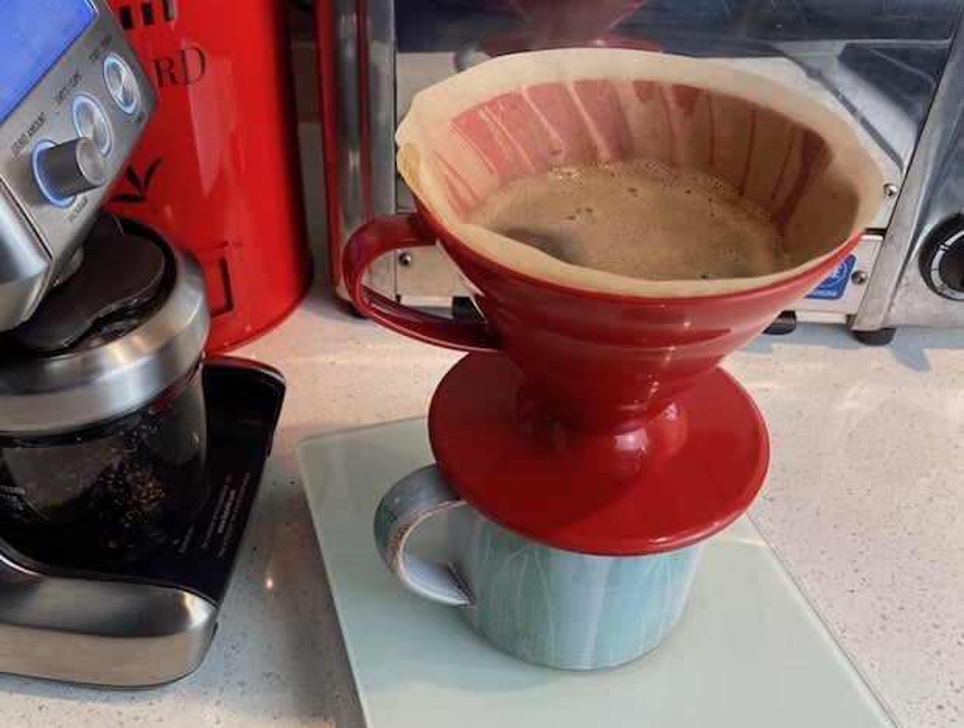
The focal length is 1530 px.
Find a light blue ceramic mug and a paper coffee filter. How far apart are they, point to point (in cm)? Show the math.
Light blue ceramic mug: at (534, 584), depth ≈ 41.1 cm
Paper coffee filter: at (647, 128), depth ≈ 41.2 cm
Difference in the image plane ≈ 12.6 cm
Depth difference = 41.2 - 41.1 = 0.1 cm
Distance = √(difference in the image plane² + depth difference²) = √(12.6² + 0.1²) = 12.6 cm
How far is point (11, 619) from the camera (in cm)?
41.3
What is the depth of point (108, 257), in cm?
41.8
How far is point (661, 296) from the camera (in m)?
0.33
